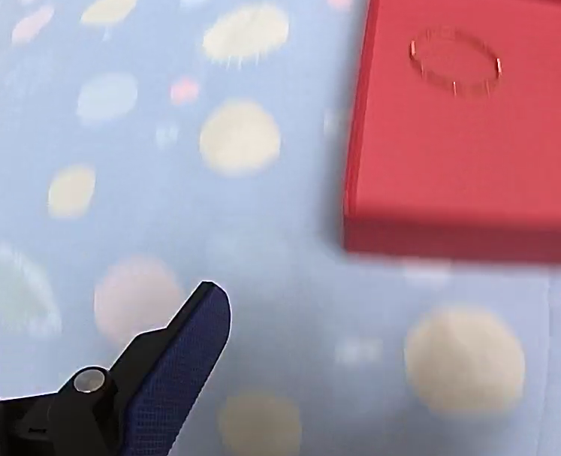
1. Which of point x=260, y=413 and point x=523, y=101 is at the front, depth-wise?
Point x=260, y=413.
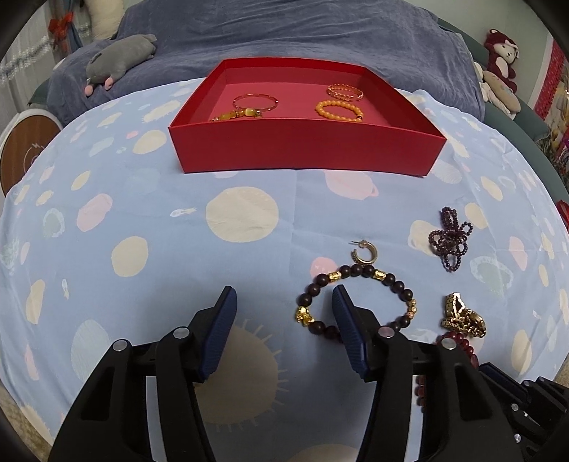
2. Which of point x=135, y=200 and point x=177, y=358 is at the front, depth-wise?
Point x=177, y=358.
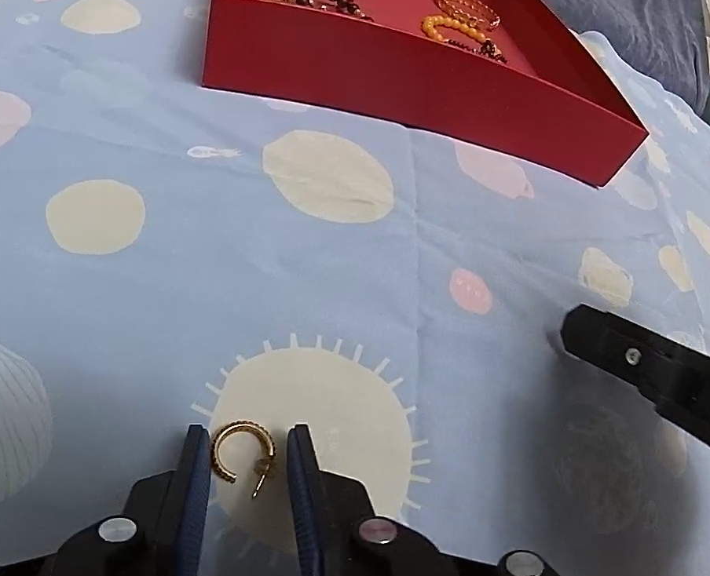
3. Which of point x=357, y=540 and point x=161, y=125 is at the front, depth-wise?
Point x=357, y=540.
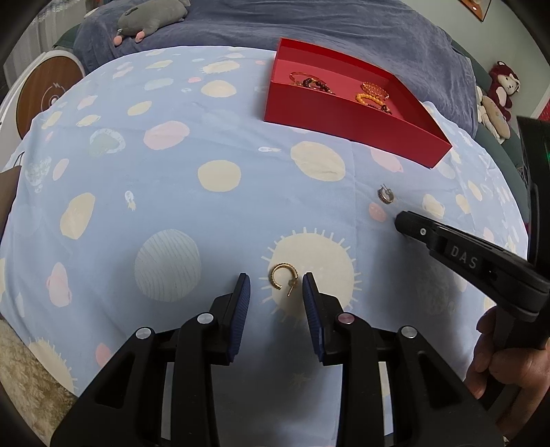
4. Which of point x=175, y=236 and point x=412, y=189 is at the front, depth-wise?
Point x=175, y=236.
